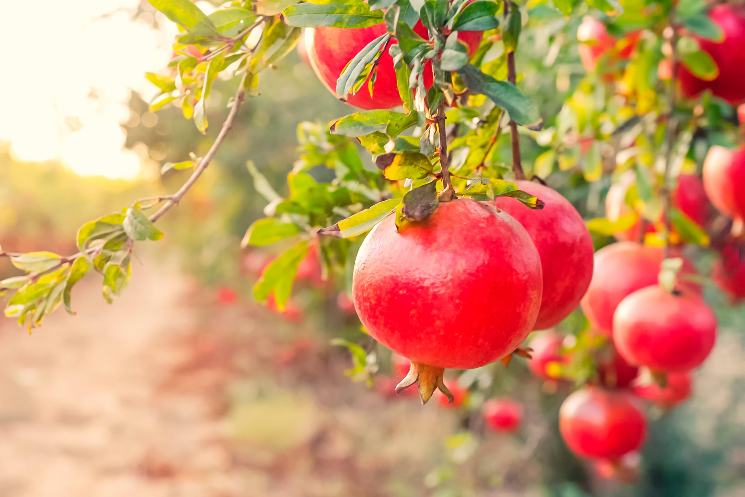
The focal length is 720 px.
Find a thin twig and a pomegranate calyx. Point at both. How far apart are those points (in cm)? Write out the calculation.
Thin twig: at (670, 131), depth ≈ 65.3 cm
Pomegranate calyx: at (425, 381), depth ≈ 37.7 cm
Difference across the image ≈ 30.1 cm
Depth difference = 65.3 - 37.7 = 27.6 cm
Straight-line distance = √(difference across the image² + depth difference²) = √(30.1² + 27.6²) = 40.8 cm
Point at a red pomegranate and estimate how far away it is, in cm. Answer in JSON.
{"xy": [449, 289], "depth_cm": 33.8}
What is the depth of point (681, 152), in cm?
77.7
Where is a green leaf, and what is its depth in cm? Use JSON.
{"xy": [372, 123], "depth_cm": 35.7}
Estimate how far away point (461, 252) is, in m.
0.34
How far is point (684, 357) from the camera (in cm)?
59.3
